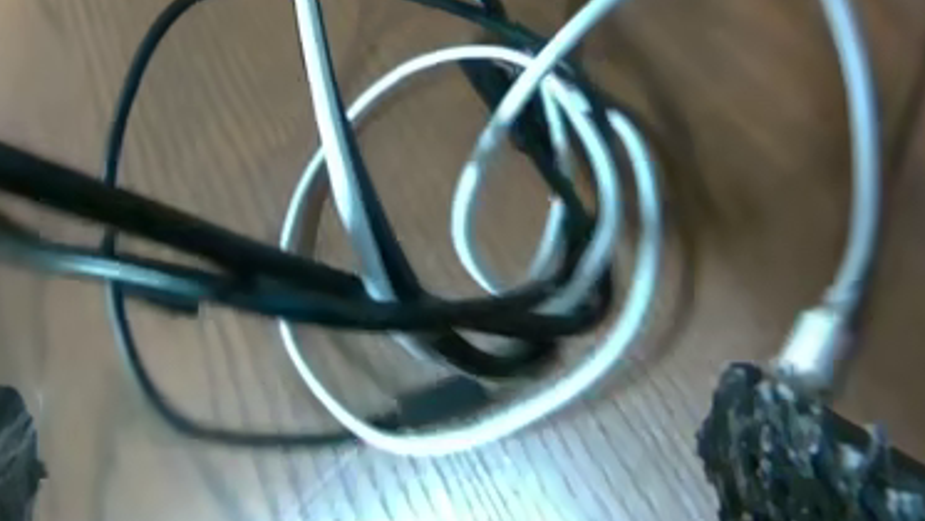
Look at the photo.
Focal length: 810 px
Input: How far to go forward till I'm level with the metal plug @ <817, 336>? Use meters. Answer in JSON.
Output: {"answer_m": 0.070}
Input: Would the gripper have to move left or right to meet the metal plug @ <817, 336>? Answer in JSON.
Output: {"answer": "right"}
